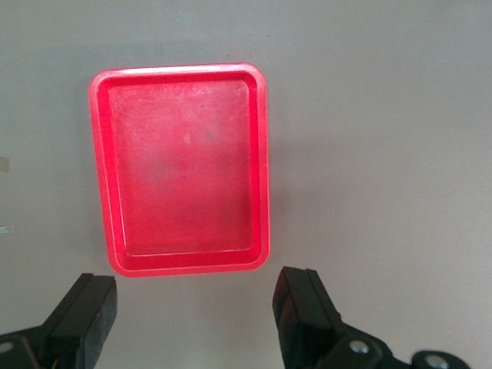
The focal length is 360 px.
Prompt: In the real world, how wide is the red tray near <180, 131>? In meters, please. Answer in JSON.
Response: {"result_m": 0.260}

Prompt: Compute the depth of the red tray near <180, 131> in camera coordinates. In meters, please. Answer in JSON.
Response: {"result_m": 0.574}

